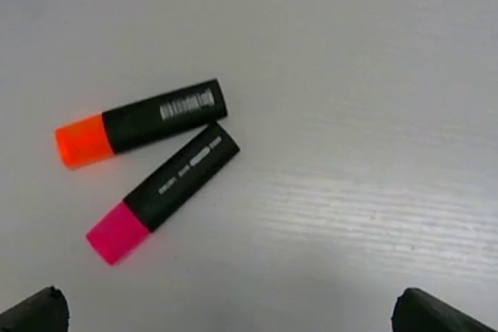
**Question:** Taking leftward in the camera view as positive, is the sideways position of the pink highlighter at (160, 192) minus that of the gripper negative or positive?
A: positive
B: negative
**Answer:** A

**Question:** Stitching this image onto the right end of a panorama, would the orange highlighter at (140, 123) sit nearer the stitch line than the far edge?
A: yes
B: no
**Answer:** A

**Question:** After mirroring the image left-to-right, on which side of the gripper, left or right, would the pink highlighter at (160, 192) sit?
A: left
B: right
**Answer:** B

